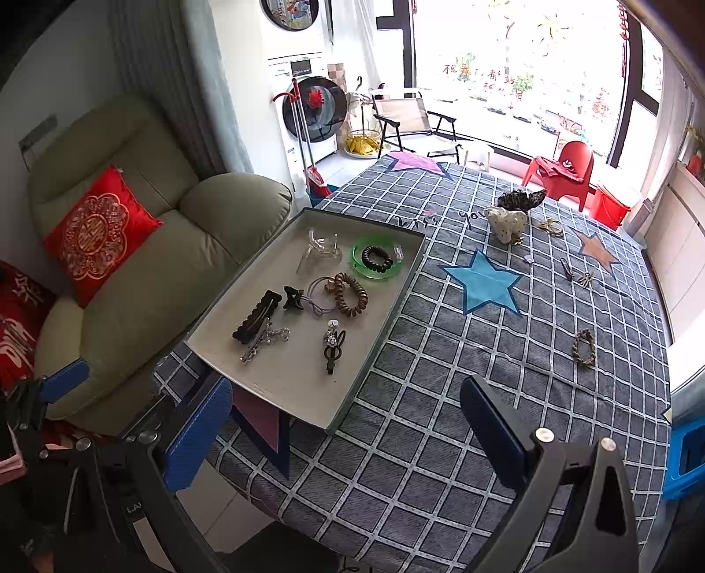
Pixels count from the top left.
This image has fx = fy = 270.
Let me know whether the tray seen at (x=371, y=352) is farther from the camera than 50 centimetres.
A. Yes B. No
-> B. No
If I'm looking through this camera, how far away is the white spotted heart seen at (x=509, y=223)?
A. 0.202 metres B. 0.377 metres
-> B. 0.377 metres
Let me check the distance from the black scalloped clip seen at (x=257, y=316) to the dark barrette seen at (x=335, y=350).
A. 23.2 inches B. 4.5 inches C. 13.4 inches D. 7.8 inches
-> B. 4.5 inches
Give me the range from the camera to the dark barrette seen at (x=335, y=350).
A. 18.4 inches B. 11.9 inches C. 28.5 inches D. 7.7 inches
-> B. 11.9 inches
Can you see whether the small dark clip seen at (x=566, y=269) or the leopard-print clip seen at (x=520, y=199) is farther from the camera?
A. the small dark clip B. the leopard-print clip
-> B. the leopard-print clip
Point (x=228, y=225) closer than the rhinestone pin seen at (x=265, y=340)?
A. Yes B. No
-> B. No
